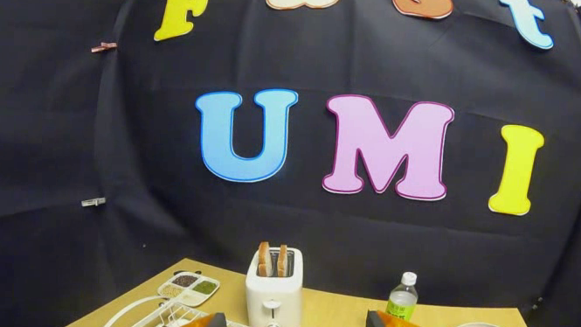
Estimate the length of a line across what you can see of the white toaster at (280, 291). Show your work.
Real size ≈ 10.7 cm
Endpoints: (246, 291), (300, 291)
Size in the image = 300 - 246 = 54 px
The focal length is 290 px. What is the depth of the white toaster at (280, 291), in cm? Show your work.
Depth = focal length · real size / size in the image = 290 · 10.7 / 54 = 57.5 cm
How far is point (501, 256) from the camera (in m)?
0.70
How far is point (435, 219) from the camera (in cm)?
72.8
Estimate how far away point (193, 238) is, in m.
0.92
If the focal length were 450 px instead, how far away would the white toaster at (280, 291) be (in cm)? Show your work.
Depth = focal length · real size / size in the image = 450 · 10.7 / 54 = 89.2 cm
